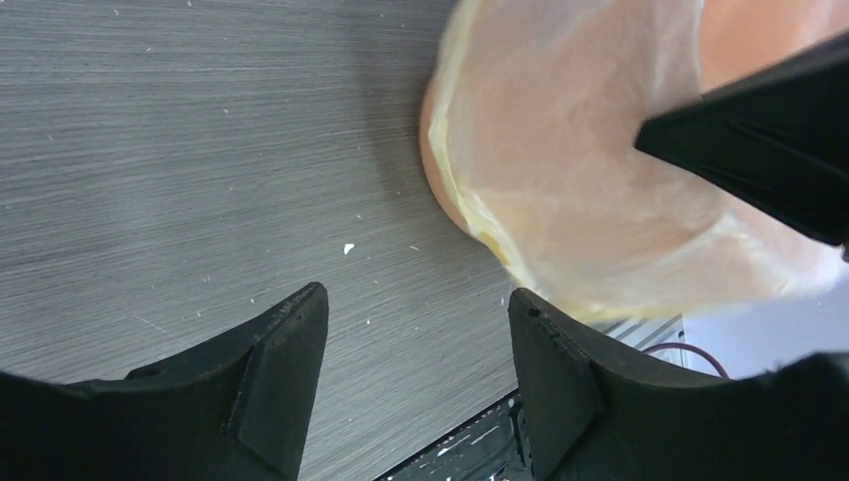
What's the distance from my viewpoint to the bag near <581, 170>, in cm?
Around 22.4 centimetres
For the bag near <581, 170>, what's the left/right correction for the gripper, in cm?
Right by 8.4 centimetres
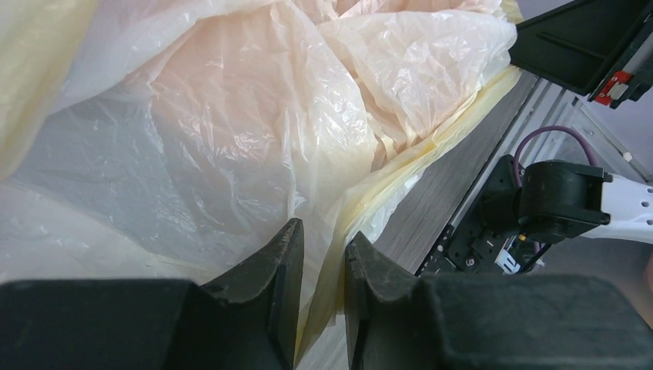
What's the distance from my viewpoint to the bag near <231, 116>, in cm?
Around 18.9 centimetres
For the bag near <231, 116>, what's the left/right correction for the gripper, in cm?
Left by 5.1 centimetres
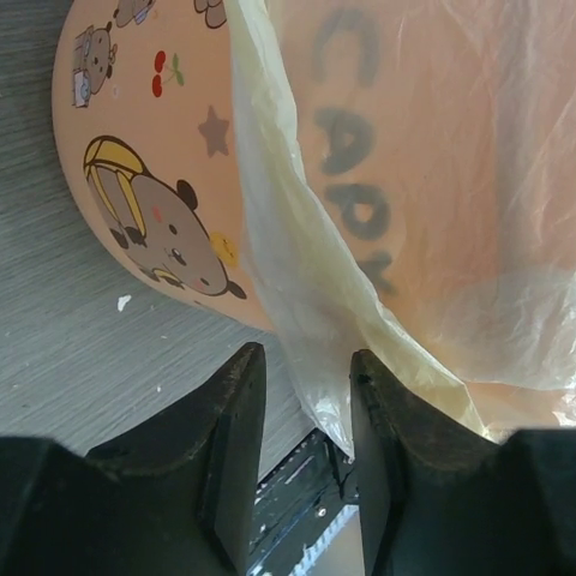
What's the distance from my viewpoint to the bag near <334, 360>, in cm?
Around 14.5 centimetres
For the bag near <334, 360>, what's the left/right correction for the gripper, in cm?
Right by 0.8 centimetres
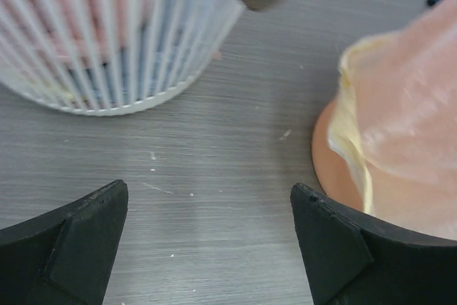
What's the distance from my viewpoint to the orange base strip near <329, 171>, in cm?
Around 35.2 centimetres
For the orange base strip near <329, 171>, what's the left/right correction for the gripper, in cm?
Right by 15.2 centimetres
